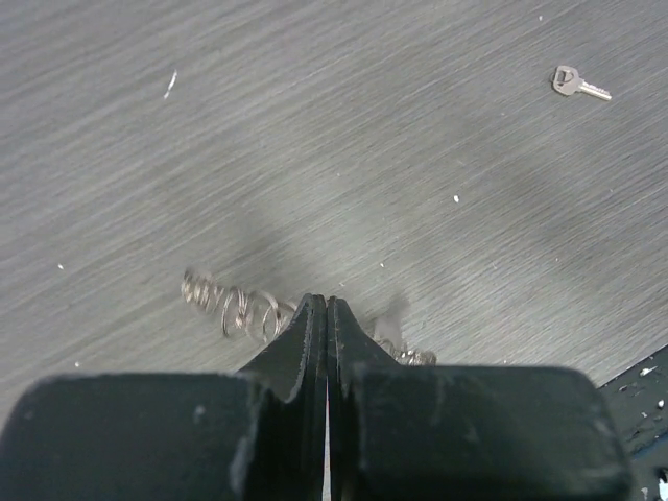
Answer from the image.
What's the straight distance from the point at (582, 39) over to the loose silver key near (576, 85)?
The distance is about 4.1 cm.

